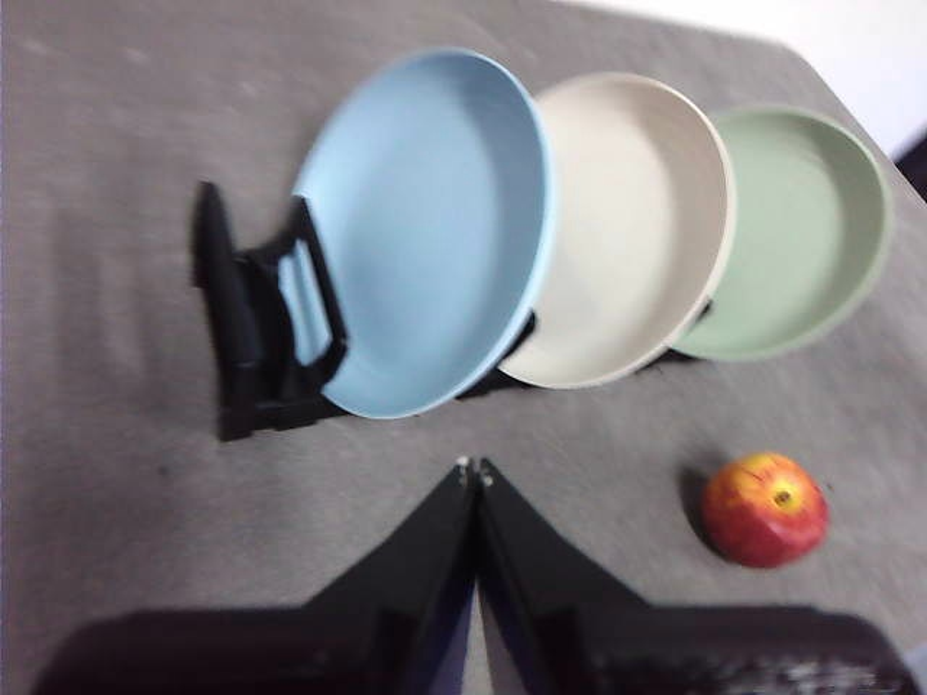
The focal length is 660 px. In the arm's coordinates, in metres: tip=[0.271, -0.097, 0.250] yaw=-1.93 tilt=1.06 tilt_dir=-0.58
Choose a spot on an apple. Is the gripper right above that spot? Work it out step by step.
Apple: pixel (764, 507)
Spot straight below the gripper: below the image
Offset right in the image ≈ 0.267 m
Offset up in the image ≈ 0.114 m
Image right, in the arm's axes = (cos(yaw), sin(yaw)) = (cos(-1.93), sin(-1.93)) = (-0.352, -0.936)
Image up, in the arm's axes = (-sin(yaw), cos(yaw)) = (0.936, -0.352)
Move = offset right × image right + offset up × image up = 0.267 × (-0.352, -0.936) + 0.114 × (0.936, -0.352) = (0.013, -0.290) m
New position = tip + move = (0.271, -0.097) + (0.013, -0.290) = (0.284, -0.387) m
Distance to move = √(0.013² + (-0.290)²) = 0.290 m
Lined up (within 0.02 m)? 0.290 ≥ 0.02, so no
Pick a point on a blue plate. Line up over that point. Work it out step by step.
Blue plate: pixel (426, 187)
Spot straight below the gripper: below the image
Offset right in the image ≈ 0.020 m
Offset up in the image ≈ 0.251 m
Image right, in the arm's axes = (cos(yaw), sin(yaw)) = (cos(-1.93), sin(-1.93)) = (-0.352, -0.936)
Image up, in the arm's axes = (-sin(yaw), cos(yaw)) = (0.936, -0.352)
Move = offset right × image right + offset up × image up = 0.020 × (-0.352, -0.936) + 0.251 × (0.936, -0.352) = (0.228, -0.107) m
New position = tip + move = (0.271, -0.097) + (0.228, -0.107) = (0.499, -0.204) m
Distance to move = √(0.228² + (-0.107)²) = 0.252 m
Already lined up (within 0.02 m)? 0.252 ≥ 0.02, so no
